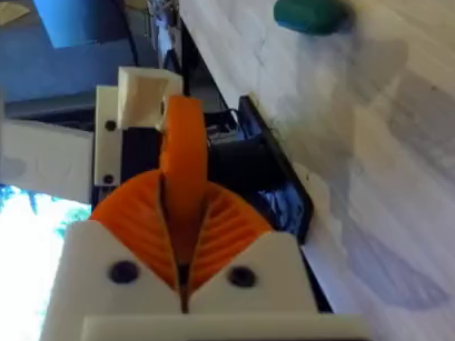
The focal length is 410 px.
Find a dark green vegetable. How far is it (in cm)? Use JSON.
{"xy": [310, 11], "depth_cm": 29.6}
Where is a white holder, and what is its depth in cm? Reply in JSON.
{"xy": [140, 94], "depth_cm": 27.5}
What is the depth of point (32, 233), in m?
2.537
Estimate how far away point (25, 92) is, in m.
3.890
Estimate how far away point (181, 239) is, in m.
0.173
